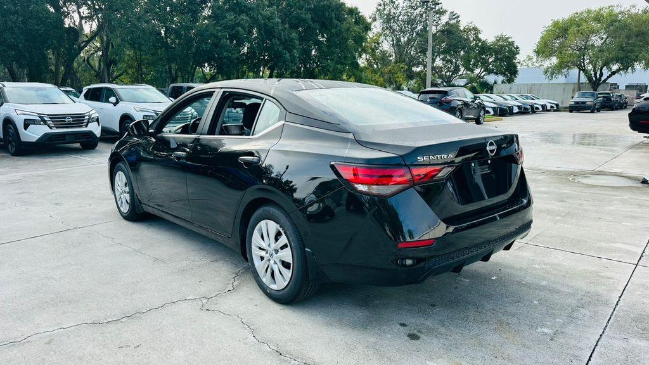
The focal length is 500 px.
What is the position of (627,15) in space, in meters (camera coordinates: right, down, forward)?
(27.94, -15.42, 45.78)

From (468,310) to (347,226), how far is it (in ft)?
3.89

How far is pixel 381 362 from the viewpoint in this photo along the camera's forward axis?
2.85 m

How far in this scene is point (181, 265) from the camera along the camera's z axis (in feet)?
14.4

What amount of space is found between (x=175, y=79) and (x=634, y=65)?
42.4 meters

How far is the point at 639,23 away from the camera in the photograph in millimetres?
44812

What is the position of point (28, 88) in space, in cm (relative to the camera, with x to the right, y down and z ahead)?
(-737, -235, 1236)

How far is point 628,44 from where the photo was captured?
44781 mm

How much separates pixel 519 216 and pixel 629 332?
99 centimetres

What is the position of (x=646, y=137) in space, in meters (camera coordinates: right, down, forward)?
(9.90, -1.37, 15.26)

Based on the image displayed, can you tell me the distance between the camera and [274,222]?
3.50 metres

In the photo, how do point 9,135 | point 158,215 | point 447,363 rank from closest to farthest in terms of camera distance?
point 447,363
point 158,215
point 9,135

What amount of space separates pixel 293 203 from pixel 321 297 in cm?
87

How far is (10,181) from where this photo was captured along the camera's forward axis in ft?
27.6

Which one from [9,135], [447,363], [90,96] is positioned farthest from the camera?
[90,96]

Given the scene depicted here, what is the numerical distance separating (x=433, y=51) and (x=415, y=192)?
185ft

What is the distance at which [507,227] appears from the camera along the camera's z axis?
11.5 feet

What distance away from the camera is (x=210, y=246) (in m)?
4.91

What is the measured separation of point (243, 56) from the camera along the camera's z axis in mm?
29500

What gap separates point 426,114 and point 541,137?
13841mm

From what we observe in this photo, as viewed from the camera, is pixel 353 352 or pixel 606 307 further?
pixel 606 307

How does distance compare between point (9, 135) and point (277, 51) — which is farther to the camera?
point (277, 51)

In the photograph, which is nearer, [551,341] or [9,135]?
[551,341]
